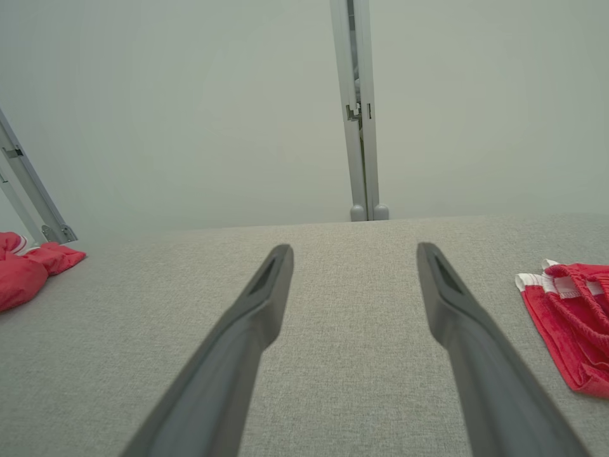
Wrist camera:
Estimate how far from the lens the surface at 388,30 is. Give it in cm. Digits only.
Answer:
64.2
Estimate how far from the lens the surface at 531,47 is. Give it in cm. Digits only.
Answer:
57.8
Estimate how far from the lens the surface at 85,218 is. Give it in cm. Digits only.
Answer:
108.9
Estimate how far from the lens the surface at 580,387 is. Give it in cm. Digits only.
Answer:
20.3
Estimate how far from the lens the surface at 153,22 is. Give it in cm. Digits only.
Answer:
74.8
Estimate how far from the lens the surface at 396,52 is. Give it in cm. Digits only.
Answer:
65.6
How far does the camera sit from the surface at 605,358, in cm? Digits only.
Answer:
21.1
